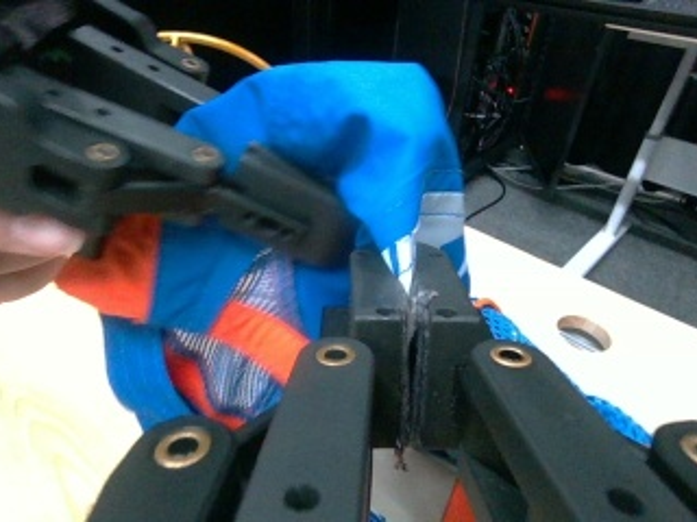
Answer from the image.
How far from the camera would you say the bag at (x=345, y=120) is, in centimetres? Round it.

Roughly 12 centimetres

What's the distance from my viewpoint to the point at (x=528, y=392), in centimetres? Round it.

Roughly 6 centimetres

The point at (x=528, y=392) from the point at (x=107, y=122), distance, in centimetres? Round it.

Roughly 10 centimetres

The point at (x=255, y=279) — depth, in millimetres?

Roughly 140 millimetres

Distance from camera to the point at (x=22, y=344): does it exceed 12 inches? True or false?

True

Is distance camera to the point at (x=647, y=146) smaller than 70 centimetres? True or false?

False

